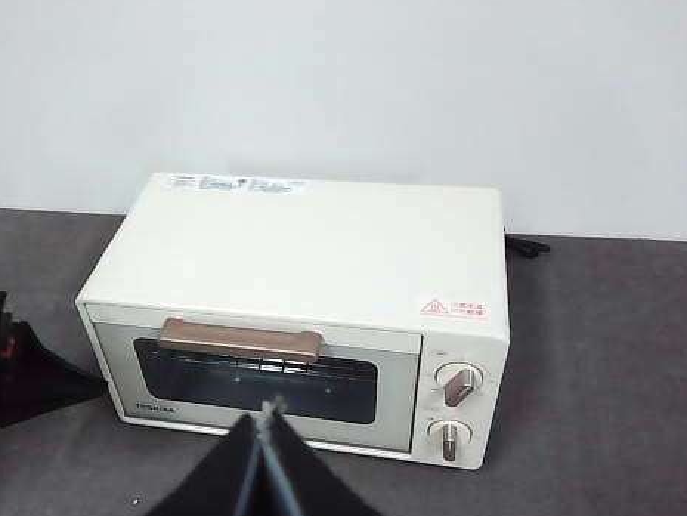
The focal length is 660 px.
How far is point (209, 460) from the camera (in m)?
0.10
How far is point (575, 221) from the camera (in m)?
0.89
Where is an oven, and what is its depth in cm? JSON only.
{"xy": [299, 309], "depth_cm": 54.2}
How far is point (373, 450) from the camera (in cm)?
64.2
